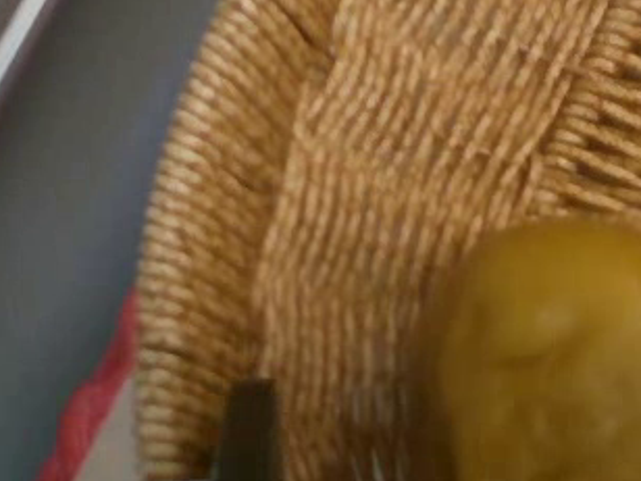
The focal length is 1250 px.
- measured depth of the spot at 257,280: 0.209m
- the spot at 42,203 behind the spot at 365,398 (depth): 0.206m
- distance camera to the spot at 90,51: 0.425m
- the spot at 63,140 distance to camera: 0.430m
